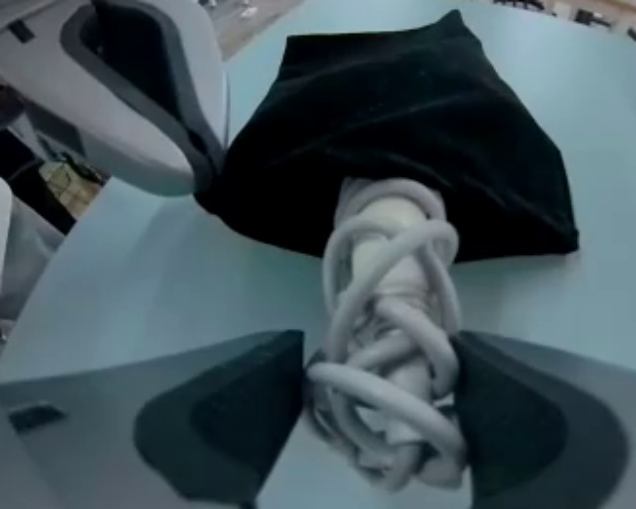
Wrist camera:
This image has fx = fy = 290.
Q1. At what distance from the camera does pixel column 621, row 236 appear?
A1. Approximately 0.16 meters

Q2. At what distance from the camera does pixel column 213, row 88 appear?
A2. Approximately 0.11 meters

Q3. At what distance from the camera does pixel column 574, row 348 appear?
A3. Approximately 0.14 meters

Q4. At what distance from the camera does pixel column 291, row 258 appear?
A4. Approximately 0.21 meters

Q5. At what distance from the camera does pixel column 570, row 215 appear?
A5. Approximately 0.17 meters

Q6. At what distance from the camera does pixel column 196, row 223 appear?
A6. Approximately 0.24 meters

